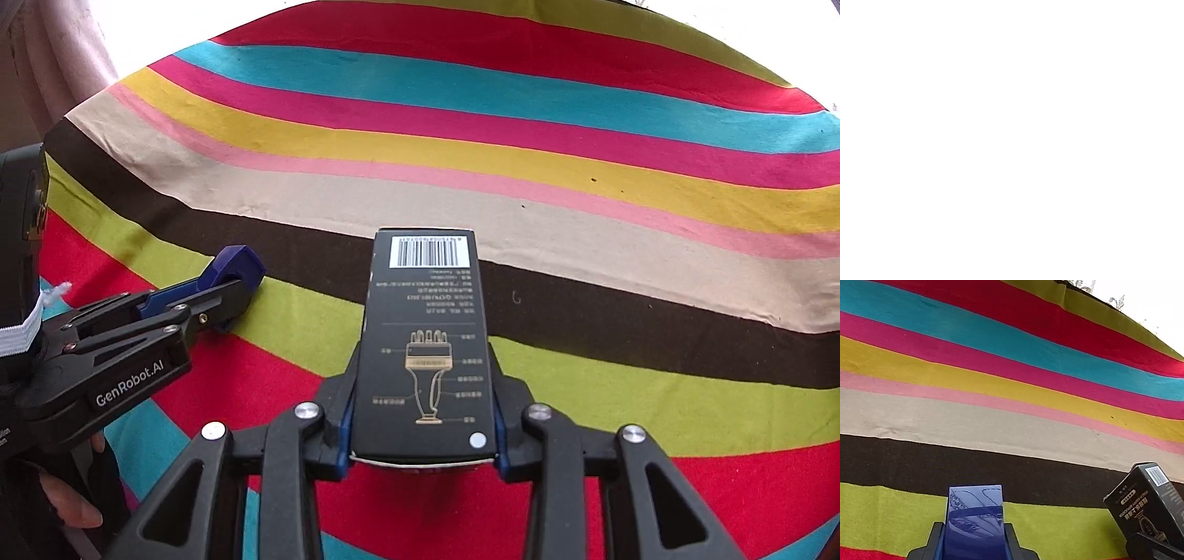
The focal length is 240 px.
Question: In this picture, how far from the camera is the striped multicolour cloth at (937, 361) (mm)?
Answer: Depth: 262 mm.

Question: In this picture, how far from the camera is the glossy blue box at (974, 532) (mm)?
Answer: Depth: 96 mm.

Question: In this picture, how far from the camera is the point at (1150, 557) (mm)?
Answer: Depth: 109 mm.

Question: In this picture, how far from the camera is the point at (1099, 357) (mm)?
Answer: Depth: 388 mm.

Question: In this picture, how far from the camera is the point at (1048, 347) (mm)?
Answer: Depth: 356 mm.

Question: In this picture, how far from the camera is the point at (943, 360) (mm)?
Answer: Depth: 267 mm.

Question: What's the depth to the point at (1062, 550) (mm)?
Answer: 132 mm.

